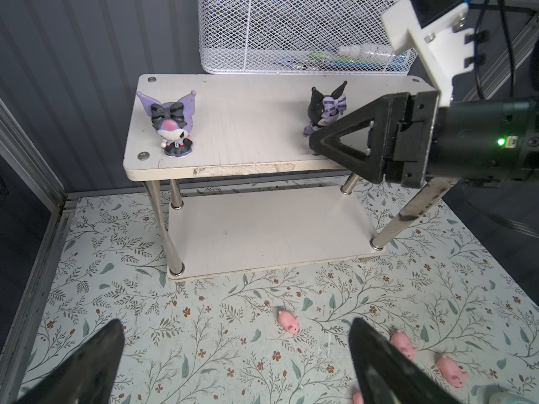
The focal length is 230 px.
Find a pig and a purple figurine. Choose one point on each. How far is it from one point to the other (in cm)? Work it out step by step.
Pig: pixel (454, 375), depth: about 42.4 cm
Purple figurine: pixel (328, 107), depth: about 24.7 cm
Difference in the image plane: about 50.5 cm
Depth difference = 42.4 - 24.7 = 17.7 cm
Distance = sqrt(difference in the image plane^2 + depth difference^2) = sqrt(50.5^2 + 17.7^2) = 53.5 cm
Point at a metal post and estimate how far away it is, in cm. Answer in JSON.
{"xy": [176, 265], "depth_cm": 43.3}
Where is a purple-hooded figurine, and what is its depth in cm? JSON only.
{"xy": [171, 115], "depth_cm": 20.4}
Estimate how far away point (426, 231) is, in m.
0.65
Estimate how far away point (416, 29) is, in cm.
17.6
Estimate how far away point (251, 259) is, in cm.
48.9
